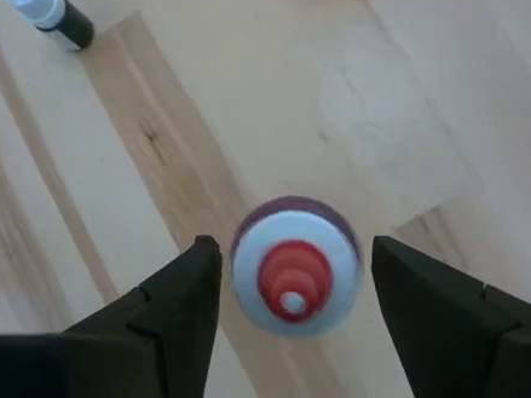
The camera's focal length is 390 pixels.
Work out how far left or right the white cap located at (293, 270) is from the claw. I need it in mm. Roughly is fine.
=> left: 4 millimetres
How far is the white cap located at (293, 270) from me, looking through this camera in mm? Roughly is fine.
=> around 78 millimetres
